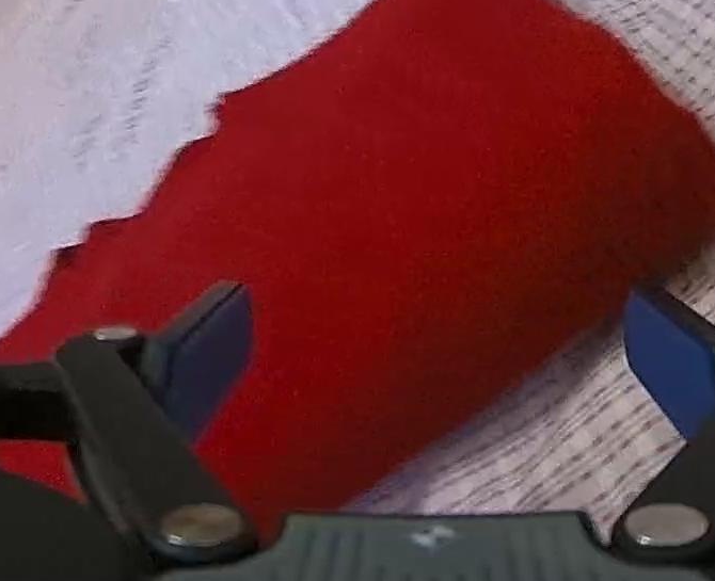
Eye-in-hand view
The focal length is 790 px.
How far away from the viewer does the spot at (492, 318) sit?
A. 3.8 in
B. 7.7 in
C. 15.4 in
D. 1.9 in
B
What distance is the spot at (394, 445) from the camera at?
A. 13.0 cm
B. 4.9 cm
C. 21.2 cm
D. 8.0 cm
C
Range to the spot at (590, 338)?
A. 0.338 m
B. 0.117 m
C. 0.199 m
C
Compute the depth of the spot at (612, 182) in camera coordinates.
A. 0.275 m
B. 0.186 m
B
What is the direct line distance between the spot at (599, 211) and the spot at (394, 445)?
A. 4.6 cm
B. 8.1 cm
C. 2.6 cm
B
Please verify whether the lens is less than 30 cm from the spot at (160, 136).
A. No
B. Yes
A
